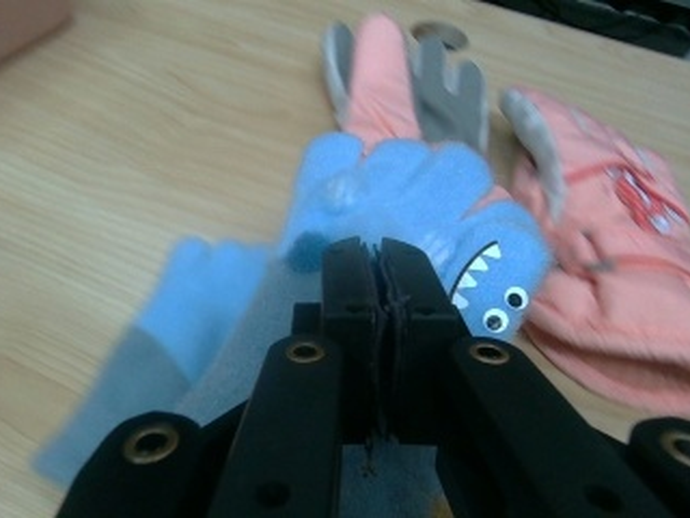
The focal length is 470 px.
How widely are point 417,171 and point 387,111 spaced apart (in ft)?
0.512

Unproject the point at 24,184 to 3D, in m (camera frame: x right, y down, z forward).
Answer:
(-0.181, -0.042, 0.254)

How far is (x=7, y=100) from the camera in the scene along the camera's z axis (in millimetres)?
292

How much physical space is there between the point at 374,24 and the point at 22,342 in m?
0.254

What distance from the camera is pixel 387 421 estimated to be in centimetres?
7.7

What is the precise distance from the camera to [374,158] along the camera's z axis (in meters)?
0.120

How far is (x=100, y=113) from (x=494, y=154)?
262 millimetres

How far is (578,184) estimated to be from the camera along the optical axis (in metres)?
0.243

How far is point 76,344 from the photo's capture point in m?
0.205

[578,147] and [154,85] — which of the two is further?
[154,85]

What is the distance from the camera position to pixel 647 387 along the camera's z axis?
0.220 metres

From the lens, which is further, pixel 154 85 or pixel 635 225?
pixel 154 85

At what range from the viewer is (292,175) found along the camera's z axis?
0.935 ft

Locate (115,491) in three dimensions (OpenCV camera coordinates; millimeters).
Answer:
(-24, 24, 47)

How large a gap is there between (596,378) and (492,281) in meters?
0.159

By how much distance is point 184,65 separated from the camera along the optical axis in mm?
337

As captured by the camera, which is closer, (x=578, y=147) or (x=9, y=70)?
(x=578, y=147)

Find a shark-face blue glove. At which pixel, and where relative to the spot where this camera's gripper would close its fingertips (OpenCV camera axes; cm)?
(417, 195), offset (1.3, -2.1, -0.4)
